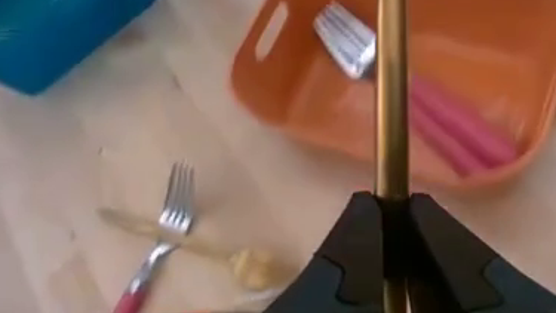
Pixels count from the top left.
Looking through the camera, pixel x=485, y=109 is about three hundred thirty-one millimetres away.
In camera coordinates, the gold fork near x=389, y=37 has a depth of one hundred eight millimetres.
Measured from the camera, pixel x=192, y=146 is four hundred sixteen millimetres away.
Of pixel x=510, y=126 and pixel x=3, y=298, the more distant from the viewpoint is pixel x=3, y=298.
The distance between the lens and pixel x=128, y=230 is four hundred two millimetres.
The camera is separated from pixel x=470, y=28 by three hundred forty-six millimetres.
